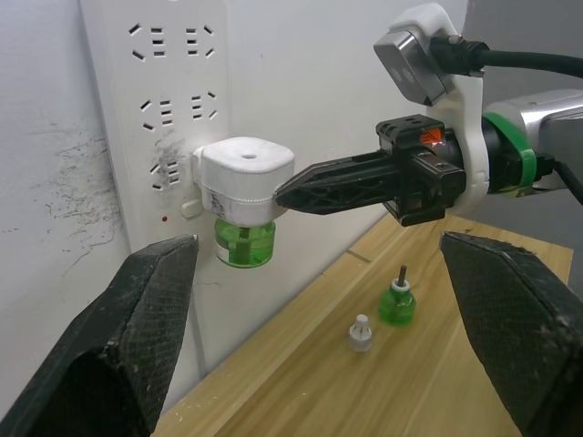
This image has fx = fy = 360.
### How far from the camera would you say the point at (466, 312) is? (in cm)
9.0

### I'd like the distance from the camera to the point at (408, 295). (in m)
0.416

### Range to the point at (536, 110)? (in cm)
20.9

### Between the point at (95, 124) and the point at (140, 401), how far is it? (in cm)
19.4

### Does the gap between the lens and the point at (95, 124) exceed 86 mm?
yes

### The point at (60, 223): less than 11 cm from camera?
no

